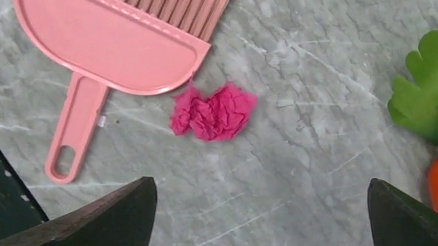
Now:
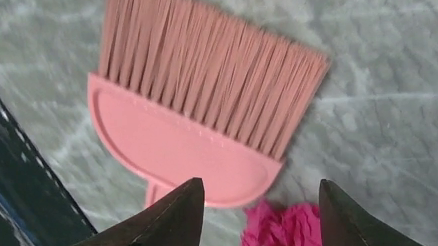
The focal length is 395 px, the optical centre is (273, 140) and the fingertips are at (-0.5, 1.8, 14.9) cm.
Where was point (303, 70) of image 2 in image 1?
out of view
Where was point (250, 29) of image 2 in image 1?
out of view
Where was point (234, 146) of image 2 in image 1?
[167, 28]
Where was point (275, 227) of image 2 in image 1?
[203, 105]
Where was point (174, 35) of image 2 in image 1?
out of view
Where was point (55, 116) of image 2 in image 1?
out of view
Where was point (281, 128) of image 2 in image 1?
[209, 13]
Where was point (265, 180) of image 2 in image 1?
[194, 62]
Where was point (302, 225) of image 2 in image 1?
[226, 103]
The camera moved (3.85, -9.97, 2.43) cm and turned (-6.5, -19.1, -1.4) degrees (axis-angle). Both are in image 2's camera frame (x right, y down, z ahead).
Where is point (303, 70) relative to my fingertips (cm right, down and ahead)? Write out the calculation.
Match in image 1: out of view, so can't triangulate
Depth ~ 18.7 cm
Right of the camera = (x - centre x) * depth / focal length = (303 - 273) * 18.7 / 395 = 1.4 cm
Down from the camera = (y - centre y) * depth / focal length = (70 - 140) * 18.7 / 395 = -3.3 cm
Offset = (right, down, depth) - fingertips = (1.4, -3.3, 18.7) - (-0.5, 1.8, 14.9) = (1.9, -5.1, 3.8) cm
Is that point where the fingertips would close? no
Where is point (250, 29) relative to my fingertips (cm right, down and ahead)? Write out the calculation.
Match in image 1: out of view, so can't triangulate
Depth ~ 18.8 cm
Right of the camera = (x - centre x) * depth / focal length = (250 - 273) * 18.8 / 395 = -1.1 cm
Down from the camera = (y - centre y) * depth / focal length = (29 - 140) * 18.8 / 395 = -5.3 cm
Offset = (right, down, depth) - fingertips = (-1.1, -5.3, 18.8) - (-0.5, 1.8, 14.9) = (-0.6, -7.1, 3.9) cm
Is that point where the fingertips would close? no
